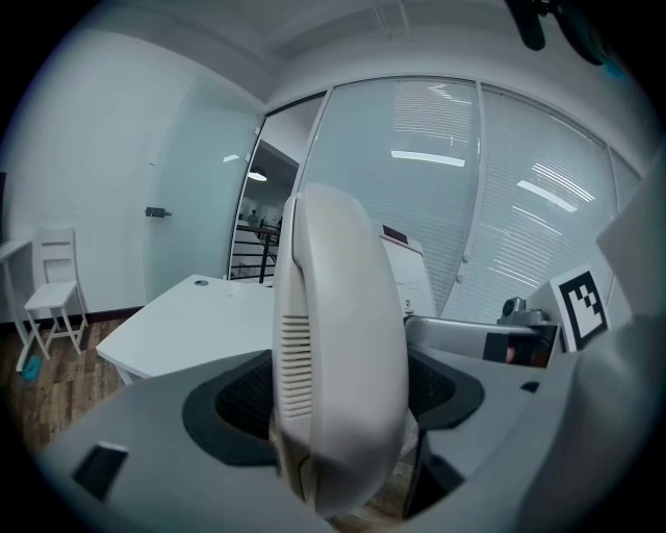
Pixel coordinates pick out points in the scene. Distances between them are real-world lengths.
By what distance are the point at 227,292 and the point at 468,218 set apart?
106.4cm

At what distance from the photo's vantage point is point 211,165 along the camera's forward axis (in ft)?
3.31

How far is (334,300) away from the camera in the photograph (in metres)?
0.07

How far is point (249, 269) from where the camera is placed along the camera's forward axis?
220.4 cm

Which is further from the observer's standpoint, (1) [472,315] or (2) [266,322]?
(1) [472,315]

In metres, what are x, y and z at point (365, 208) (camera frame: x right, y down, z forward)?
(0.159, -0.310, 0.774)

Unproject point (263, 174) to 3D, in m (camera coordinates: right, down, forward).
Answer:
(-1.614, -2.130, 3.044)

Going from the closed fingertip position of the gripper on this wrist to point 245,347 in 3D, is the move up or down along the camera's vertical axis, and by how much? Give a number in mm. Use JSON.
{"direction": "down", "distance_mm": 148}

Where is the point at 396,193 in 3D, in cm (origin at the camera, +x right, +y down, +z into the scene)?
(30.1, -36.7, 68.9)

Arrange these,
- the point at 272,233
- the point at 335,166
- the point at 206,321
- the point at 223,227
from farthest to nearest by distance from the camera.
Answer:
the point at 272,233
the point at 223,227
the point at 335,166
the point at 206,321

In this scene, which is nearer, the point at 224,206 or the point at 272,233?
the point at 224,206

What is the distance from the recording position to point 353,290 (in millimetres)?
78

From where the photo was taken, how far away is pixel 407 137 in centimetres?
62.8

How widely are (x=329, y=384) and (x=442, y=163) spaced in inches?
35.28

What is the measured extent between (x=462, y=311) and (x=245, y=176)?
78.92 inches

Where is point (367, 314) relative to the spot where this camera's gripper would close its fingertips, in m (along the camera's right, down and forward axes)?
(0.008, -0.030, -0.034)

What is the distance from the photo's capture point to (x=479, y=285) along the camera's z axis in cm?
52.5

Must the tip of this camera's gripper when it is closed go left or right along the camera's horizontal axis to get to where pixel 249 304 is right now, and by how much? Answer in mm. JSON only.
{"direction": "left", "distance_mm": 329}

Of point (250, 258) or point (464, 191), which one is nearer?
point (464, 191)

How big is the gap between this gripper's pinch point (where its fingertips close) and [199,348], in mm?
392

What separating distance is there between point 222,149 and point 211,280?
1289 millimetres

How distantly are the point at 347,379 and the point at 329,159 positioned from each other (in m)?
1.09

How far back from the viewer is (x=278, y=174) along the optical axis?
330.7cm

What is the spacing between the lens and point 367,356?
7.0cm

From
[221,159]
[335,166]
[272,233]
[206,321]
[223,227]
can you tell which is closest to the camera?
[206,321]

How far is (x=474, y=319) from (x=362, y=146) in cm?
105.0

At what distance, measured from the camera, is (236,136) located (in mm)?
1069
